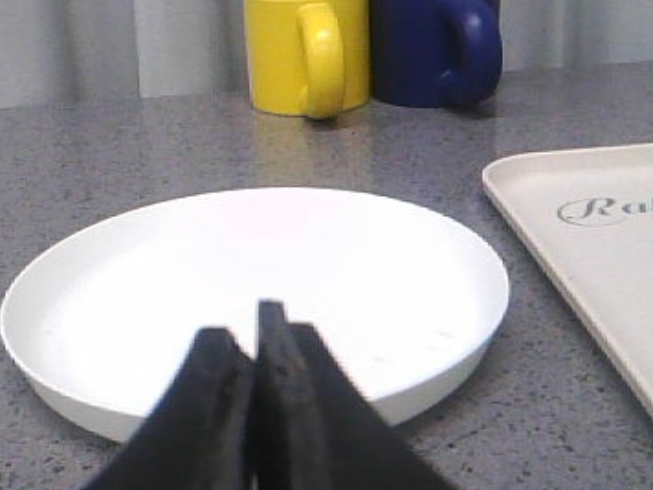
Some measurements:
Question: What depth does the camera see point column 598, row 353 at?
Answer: That's 317 mm.

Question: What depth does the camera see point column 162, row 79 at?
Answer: That's 685 mm.

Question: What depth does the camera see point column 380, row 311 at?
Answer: That's 346 mm.

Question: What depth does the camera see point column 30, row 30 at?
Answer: That's 668 mm.

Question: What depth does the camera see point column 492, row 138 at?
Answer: That's 546 mm.

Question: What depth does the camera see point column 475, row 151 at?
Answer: That's 525 mm.

